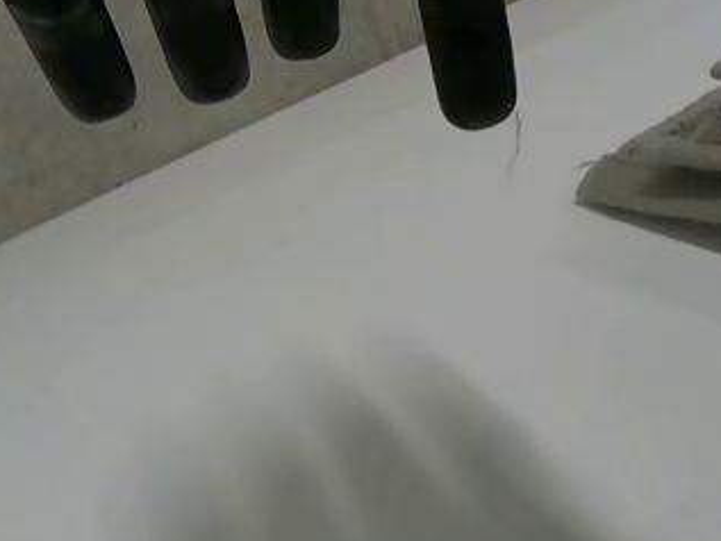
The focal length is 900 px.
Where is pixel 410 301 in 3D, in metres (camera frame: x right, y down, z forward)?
(0.021, 0.013, 0.370)

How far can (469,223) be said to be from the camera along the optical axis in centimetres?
41.2

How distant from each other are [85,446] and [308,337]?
98mm

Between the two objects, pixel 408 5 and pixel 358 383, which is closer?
pixel 358 383

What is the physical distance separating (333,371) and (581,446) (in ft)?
0.375

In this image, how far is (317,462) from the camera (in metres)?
0.301

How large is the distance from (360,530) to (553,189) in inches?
8.15

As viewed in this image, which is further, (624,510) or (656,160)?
(656,160)

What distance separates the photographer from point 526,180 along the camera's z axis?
1.410ft

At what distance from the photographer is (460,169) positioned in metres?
0.468

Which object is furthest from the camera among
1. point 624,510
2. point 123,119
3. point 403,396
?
point 123,119

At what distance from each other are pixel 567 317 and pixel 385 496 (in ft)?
0.320

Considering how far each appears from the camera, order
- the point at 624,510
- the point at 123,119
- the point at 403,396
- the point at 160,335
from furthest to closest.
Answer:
the point at 123,119, the point at 160,335, the point at 403,396, the point at 624,510

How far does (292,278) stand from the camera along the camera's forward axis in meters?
0.429

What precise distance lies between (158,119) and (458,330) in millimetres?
383

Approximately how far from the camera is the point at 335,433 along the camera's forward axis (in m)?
0.311

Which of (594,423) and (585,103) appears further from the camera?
(585,103)

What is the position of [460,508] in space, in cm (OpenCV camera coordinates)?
(2.9, 7.0, 25.7)

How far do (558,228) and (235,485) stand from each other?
0.172 metres

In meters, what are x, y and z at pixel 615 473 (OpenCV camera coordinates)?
(0.073, 0.058, 0.246)

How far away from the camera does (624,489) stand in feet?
0.786

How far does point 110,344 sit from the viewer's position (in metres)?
0.437

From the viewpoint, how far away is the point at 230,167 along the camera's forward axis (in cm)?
60.3
